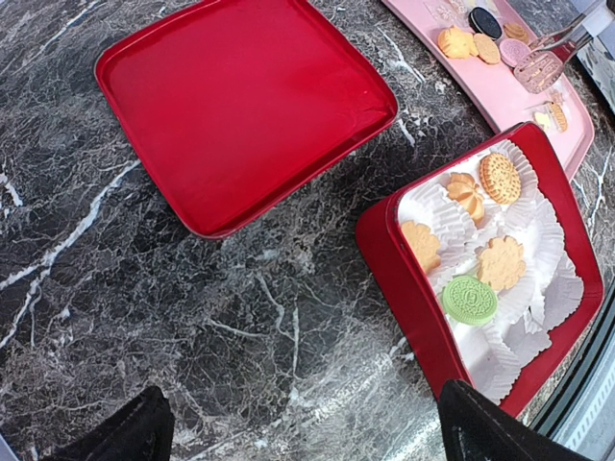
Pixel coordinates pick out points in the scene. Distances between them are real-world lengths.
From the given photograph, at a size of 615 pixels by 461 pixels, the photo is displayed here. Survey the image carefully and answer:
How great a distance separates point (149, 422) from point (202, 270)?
5.29 inches

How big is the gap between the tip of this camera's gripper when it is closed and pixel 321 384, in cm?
12.9

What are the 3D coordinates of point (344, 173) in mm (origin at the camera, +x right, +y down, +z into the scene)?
(33, -43, 237)

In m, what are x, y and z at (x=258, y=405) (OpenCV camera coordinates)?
(-0.027, 0.117, 0.200)

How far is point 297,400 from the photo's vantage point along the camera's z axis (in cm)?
20.5

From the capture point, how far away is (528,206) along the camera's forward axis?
0.246 meters

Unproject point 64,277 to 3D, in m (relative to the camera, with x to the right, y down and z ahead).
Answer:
(-0.162, 0.031, 0.187)

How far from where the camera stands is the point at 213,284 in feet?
0.680

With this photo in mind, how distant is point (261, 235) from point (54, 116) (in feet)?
0.636

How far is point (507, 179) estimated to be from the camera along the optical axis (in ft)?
0.812

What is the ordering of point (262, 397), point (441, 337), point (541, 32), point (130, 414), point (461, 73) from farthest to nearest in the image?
point (541, 32) > point (461, 73) > point (262, 397) > point (441, 337) > point (130, 414)

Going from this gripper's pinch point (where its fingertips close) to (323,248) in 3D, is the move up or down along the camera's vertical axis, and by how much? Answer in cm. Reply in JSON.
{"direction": "up", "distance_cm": 4.3}

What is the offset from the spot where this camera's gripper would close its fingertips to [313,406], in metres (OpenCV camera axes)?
(0.008, 0.067, 0.114)

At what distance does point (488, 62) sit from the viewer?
28.6 cm

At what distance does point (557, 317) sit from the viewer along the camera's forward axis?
0.229 metres

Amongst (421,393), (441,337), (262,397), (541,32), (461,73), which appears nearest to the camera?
(441,337)

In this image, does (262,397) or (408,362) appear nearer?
(262,397)

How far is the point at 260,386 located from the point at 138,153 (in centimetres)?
17.8

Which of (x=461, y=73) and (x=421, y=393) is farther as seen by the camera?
(x=461, y=73)

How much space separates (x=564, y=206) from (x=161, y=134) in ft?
1.103

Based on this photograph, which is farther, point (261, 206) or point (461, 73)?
point (461, 73)

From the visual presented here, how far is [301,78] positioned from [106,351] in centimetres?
24.6

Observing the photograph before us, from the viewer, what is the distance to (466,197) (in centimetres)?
23.2

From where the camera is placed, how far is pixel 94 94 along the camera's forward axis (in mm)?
209

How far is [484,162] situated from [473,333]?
0.143m

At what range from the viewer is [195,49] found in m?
0.228

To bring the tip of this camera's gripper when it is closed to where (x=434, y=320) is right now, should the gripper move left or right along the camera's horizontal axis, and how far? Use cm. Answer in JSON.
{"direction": "right", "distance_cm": 7.7}
